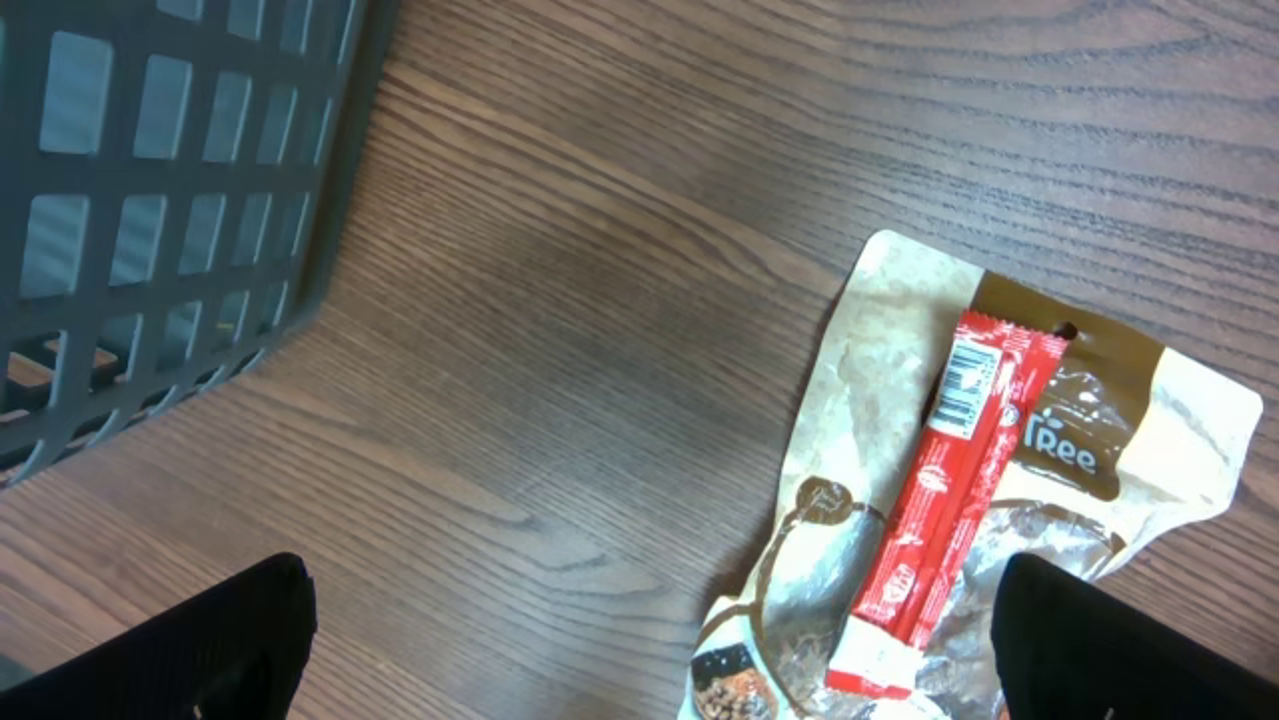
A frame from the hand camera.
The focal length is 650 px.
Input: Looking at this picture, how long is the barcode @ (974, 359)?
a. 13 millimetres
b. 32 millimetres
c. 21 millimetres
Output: b. 32 millimetres
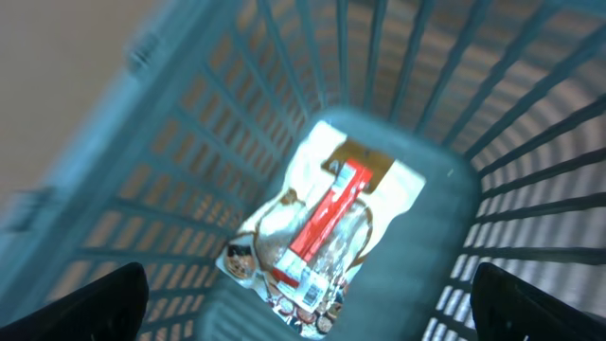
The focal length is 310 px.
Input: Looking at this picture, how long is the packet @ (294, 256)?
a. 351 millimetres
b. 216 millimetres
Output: b. 216 millimetres
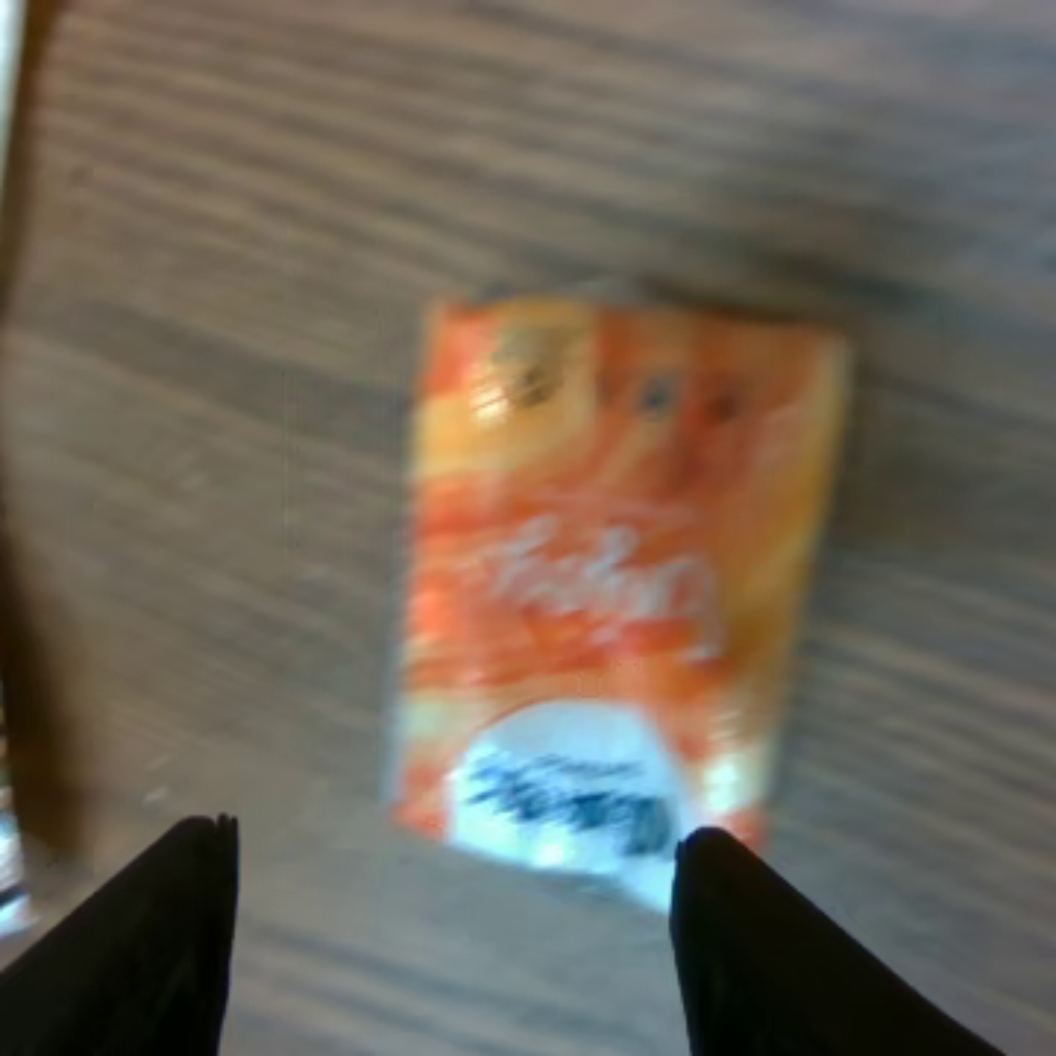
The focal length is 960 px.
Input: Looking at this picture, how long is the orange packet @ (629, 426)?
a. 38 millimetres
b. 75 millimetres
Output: b. 75 millimetres
